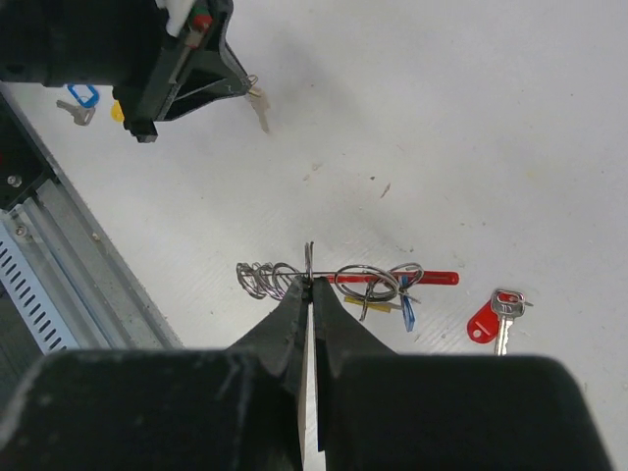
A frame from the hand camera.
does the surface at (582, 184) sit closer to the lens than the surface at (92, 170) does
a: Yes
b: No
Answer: a
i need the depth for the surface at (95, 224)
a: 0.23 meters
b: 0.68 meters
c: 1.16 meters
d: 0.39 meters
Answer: d
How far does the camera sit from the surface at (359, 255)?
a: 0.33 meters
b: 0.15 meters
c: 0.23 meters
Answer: a
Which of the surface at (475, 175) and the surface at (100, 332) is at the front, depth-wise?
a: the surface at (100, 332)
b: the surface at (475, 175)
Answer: b
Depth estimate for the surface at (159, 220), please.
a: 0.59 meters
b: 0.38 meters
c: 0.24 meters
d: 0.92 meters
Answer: b
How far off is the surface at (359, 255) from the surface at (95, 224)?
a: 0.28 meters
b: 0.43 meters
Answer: a
